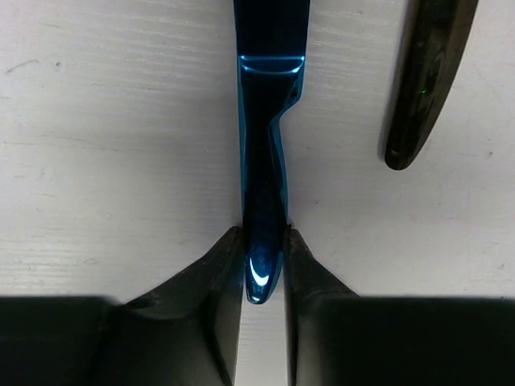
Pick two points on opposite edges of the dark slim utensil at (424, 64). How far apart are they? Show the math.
Physical span ≈ 1.7 cm
Edges: (399, 58), (456, 72)
Span in the image = √((456 − 399)² + (72 − 58)²) = 59 px
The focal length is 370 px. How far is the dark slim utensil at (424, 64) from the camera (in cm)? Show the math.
Depth = focal length × physical span / span in the image = 370 × 1.7 / 59 = 10.7 cm
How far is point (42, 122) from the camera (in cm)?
11.4
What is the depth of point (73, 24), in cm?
9.7
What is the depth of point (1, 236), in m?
0.143
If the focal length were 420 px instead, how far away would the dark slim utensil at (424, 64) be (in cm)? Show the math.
Depth = focal length × physical span / span in the image = 420 × 1.7 / 59 = 12.1 cm
